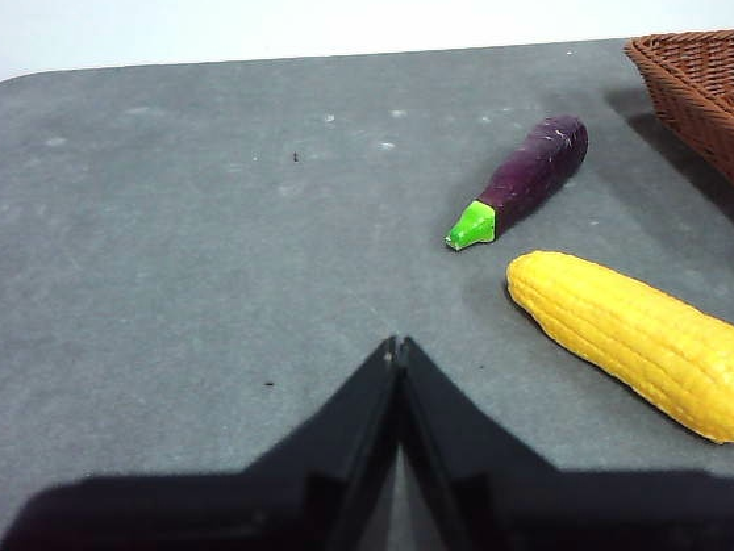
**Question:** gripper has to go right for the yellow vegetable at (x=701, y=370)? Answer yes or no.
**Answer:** Yes

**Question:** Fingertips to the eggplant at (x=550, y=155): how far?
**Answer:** The eggplant at (x=550, y=155) is 0.297 meters away.

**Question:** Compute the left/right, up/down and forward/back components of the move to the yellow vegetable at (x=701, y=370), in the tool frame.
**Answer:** Shift 0.117 meters to the right, 0.058 meters down and 0.084 meters forward.

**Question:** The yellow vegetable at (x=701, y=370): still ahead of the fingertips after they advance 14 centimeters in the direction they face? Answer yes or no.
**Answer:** No

